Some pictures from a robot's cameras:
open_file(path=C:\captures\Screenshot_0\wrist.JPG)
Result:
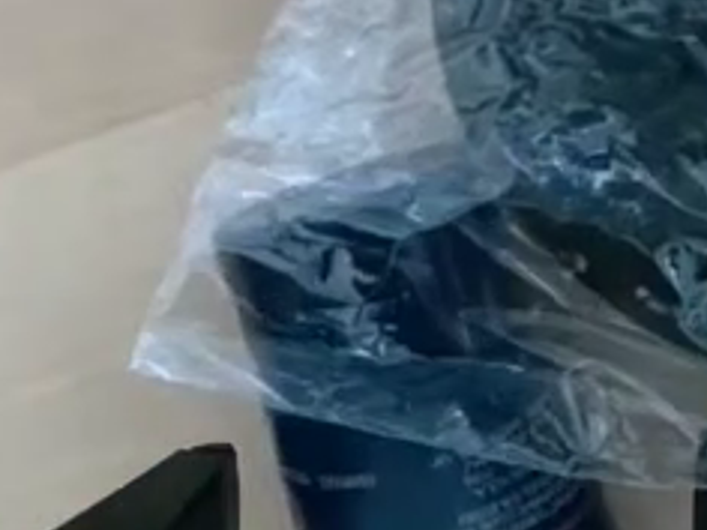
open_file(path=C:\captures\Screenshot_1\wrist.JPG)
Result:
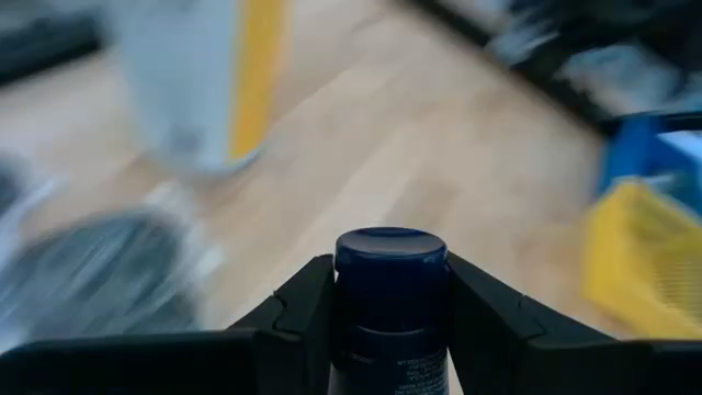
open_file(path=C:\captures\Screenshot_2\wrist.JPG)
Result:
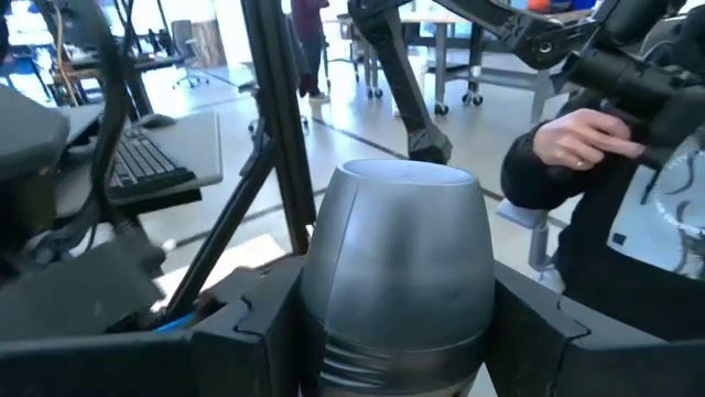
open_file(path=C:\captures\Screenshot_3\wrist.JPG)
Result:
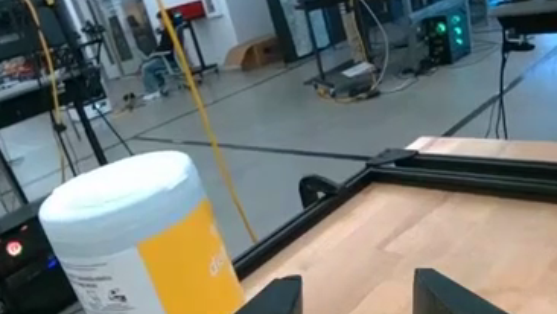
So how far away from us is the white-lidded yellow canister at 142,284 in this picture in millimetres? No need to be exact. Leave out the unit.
306

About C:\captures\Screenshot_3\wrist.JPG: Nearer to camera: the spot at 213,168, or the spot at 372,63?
spot at 213,168

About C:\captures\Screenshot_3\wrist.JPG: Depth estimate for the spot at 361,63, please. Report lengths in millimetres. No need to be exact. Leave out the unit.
4843

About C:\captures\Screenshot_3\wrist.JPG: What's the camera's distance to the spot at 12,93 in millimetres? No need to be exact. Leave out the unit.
2925

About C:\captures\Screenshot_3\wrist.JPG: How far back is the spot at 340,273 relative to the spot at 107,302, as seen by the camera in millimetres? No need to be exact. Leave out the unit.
224

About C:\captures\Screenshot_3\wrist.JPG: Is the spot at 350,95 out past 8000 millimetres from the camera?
No.

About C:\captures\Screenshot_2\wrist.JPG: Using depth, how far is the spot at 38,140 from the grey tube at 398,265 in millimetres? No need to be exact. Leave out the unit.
163

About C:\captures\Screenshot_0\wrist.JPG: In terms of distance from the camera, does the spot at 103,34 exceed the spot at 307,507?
Yes.

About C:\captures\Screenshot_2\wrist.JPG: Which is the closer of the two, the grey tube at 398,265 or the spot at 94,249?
grey tube at 398,265

